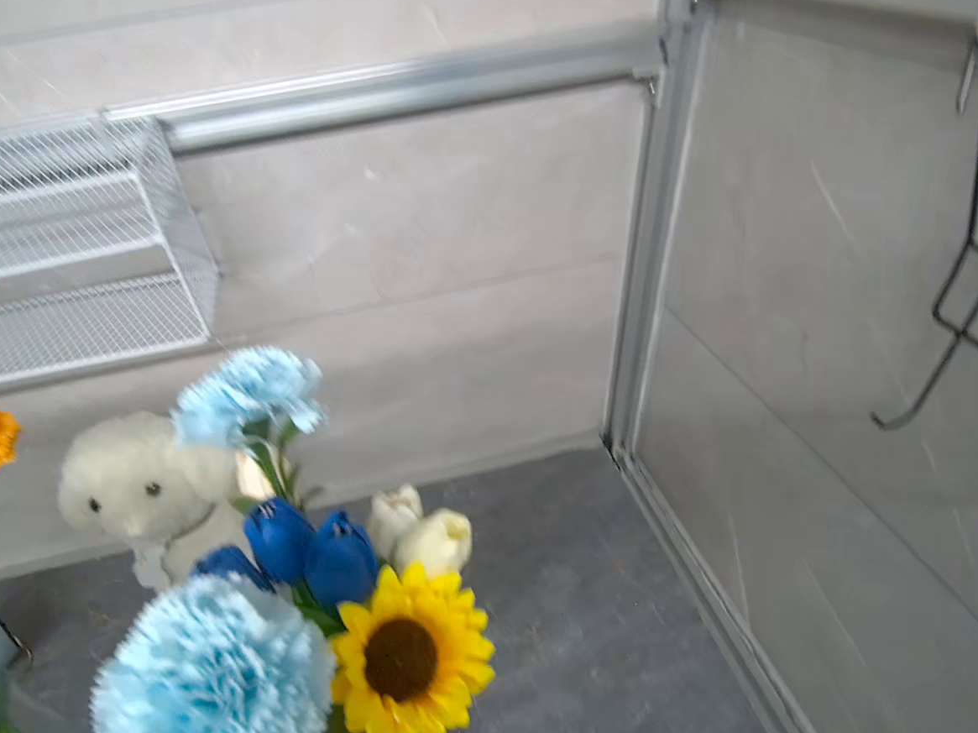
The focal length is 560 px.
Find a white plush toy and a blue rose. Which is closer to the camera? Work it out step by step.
White plush toy: pixel (144, 489), depth ≈ 49.0 cm
Blue rose: pixel (279, 531), depth ≈ 26.9 cm
Compare the depths: 26.9 < 49.0
Closer to the camera: blue rose
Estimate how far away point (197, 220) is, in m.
0.49
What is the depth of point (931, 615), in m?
0.37
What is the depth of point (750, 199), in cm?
47.1
